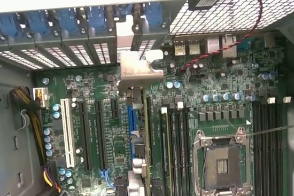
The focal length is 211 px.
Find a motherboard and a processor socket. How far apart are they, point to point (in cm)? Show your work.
Motherboard: at (210, 98), depth ≈ 27.2 cm
Processor socket: at (222, 164), depth ≈ 27.8 cm
Difference across the image ≈ 8.9 cm
Depth difference = 27.8 − 27.2 = 0.6 cm
Straight-line distance = √(difference across the image² + depth difference²) = √(8.9² + 0.6²) = 8.9 cm
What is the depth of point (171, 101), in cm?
27.2
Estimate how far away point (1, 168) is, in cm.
18.5
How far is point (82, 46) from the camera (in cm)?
17.8
